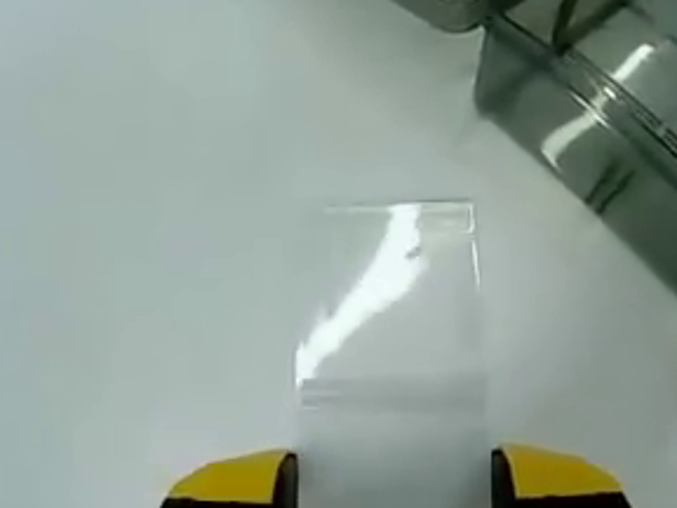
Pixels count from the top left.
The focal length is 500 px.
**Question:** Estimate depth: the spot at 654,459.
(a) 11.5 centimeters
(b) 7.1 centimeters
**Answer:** a

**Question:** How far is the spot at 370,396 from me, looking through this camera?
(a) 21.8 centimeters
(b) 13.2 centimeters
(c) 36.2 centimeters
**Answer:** b

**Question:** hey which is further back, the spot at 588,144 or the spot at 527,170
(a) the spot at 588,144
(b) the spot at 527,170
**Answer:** b

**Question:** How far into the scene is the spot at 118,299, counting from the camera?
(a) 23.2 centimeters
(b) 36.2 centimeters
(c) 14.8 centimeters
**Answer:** c

